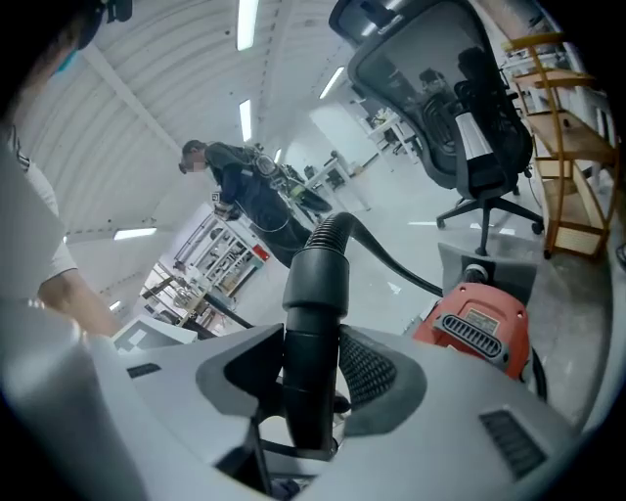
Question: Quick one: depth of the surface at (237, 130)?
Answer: I'd say 256.3 cm.

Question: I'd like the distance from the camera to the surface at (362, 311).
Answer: Looks like 86.1 cm.

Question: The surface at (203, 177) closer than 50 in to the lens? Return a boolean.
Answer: False

